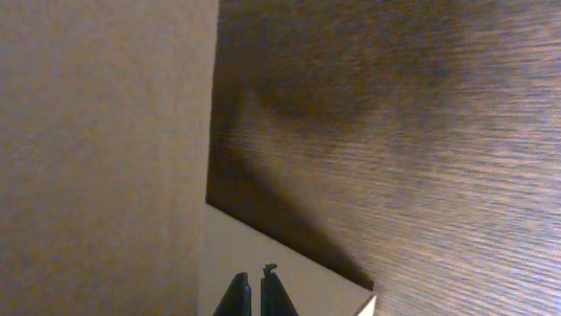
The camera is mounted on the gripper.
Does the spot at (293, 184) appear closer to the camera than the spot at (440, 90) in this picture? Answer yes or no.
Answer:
No.
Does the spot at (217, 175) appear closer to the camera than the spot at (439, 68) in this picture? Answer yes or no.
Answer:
No.
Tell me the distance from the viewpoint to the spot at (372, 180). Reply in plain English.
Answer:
The depth at the spot at (372, 180) is 134mm.
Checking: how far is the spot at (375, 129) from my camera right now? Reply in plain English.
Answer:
The distance between the lens and the spot at (375, 129) is 127mm.
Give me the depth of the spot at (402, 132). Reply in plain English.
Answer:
The camera sees the spot at (402, 132) at a depth of 120mm.
